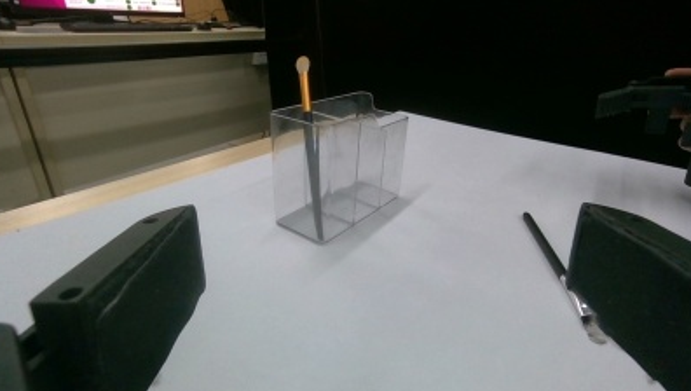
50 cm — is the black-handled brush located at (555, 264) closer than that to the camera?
yes
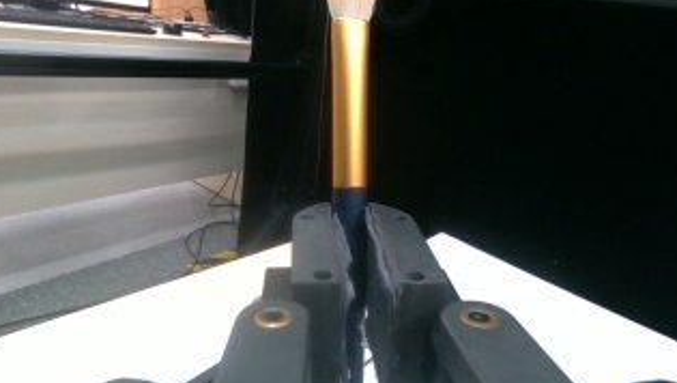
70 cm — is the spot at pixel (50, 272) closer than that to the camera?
no
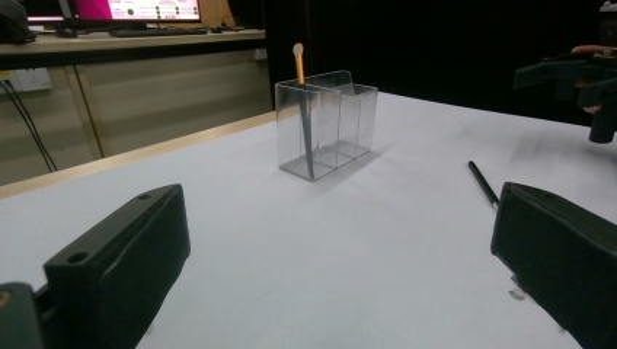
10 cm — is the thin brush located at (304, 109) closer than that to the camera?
no
